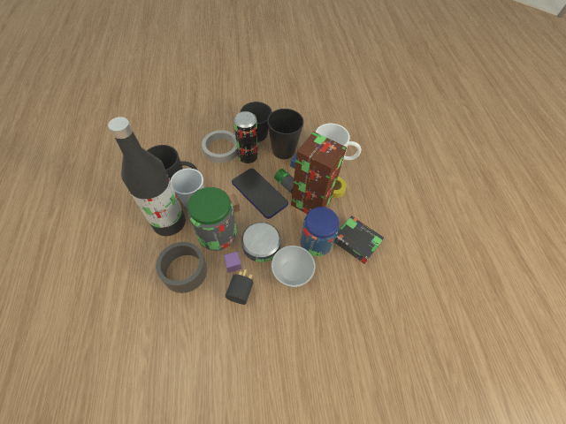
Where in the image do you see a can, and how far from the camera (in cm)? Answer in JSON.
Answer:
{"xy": [261, 242], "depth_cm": 69.8}

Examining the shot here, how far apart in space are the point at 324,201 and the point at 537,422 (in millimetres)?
552

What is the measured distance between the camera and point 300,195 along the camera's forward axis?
0.737 metres

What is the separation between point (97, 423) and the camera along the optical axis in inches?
21.57

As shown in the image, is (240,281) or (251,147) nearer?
(240,281)

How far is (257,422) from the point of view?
0.558 metres

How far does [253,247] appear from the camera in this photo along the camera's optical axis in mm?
691

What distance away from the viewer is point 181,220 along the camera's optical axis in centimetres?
73.0

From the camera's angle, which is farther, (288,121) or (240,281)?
(288,121)

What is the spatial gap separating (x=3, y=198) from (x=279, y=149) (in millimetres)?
668

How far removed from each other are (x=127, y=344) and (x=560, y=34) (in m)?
1.771

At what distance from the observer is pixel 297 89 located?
1020mm

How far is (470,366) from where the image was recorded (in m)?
0.619

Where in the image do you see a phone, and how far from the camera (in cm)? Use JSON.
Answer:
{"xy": [260, 193], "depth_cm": 79.8}

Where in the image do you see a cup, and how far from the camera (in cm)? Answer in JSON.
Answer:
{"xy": [187, 184], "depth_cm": 76.6}

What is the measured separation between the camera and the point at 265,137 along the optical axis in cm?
89.8

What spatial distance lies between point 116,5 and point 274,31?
24.12 inches

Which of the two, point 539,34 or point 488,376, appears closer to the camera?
point 488,376

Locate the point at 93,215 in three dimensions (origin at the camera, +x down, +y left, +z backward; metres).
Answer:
(0.007, 0.440, -0.756)

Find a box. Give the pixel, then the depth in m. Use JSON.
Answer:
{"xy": [316, 172], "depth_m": 0.644}

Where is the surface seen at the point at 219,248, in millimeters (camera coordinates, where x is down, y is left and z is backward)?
(80, 138, -710)
